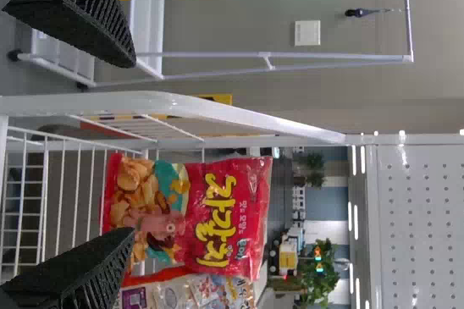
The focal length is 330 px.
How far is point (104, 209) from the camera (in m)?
0.429
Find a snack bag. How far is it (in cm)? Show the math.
Pixel: (197, 215)
Endpoints: (105, 203), (265, 219)
Size in the image = sqrt((265 - 105)^2 + (219 - 203)^2) = 161 px
True size ≈ 21.2 cm
Distance = focal length * true size / size in the image = 330 * 21.2 / 161 = 43.5 cm
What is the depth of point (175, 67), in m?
1.641
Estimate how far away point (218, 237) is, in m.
0.424
